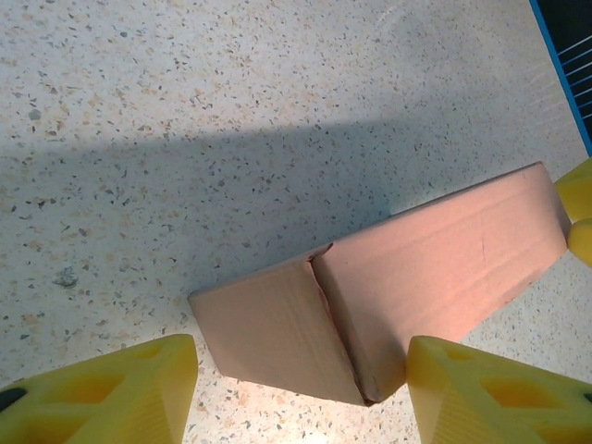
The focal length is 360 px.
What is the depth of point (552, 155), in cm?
44.4
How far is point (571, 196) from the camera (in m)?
0.19
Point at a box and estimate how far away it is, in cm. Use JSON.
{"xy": [321, 324], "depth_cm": 9.3}
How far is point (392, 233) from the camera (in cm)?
10.3
